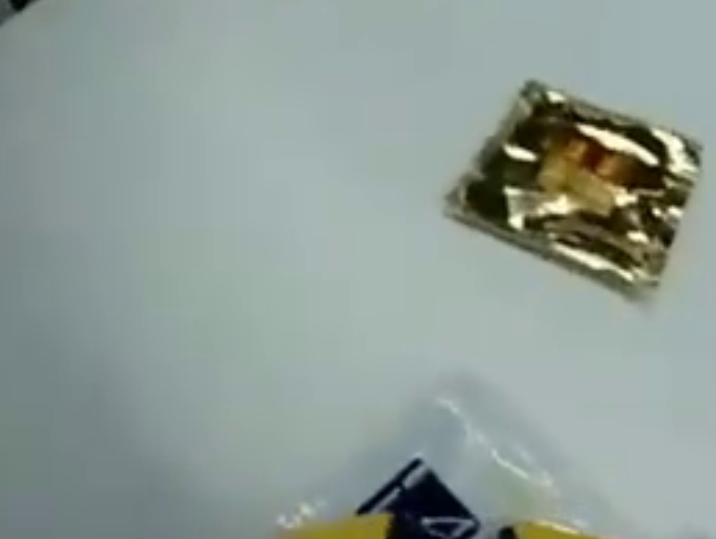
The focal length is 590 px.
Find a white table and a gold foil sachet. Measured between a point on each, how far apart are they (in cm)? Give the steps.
White table: at (156, 226), depth ≈ 16.7 cm
Gold foil sachet: at (575, 181), depth ≈ 17.3 cm
Difference across the image ≈ 12.9 cm
Depth difference = 17.3 − 16.7 = 0.6 cm
Straight-line distance = √(difference across the image² + depth difference²) = √(12.9² + 0.6²) = 12.9 cm
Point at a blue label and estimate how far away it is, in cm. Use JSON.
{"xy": [448, 504], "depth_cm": 12.7}
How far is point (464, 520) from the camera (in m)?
0.124
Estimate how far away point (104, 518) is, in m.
0.121
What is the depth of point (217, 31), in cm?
21.7
